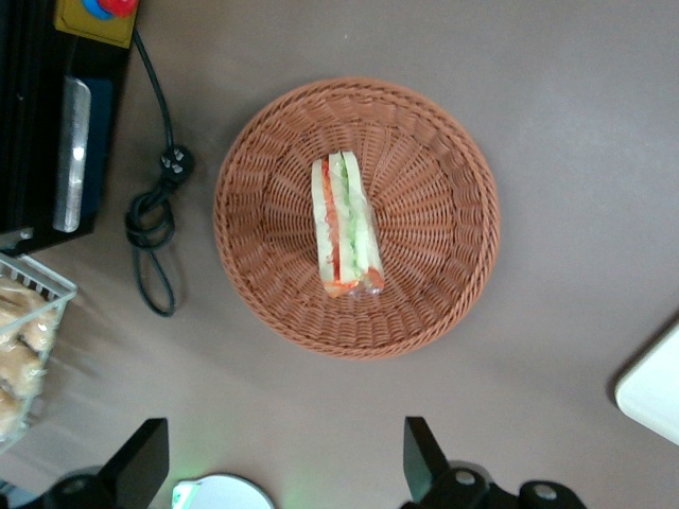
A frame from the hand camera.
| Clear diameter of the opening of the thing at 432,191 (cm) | 27 cm |
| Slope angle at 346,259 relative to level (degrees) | 43 degrees |
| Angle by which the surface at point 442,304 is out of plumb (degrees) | 32 degrees |
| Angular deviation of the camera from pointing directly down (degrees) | 20 degrees |
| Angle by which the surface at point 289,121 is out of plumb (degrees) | 30 degrees |
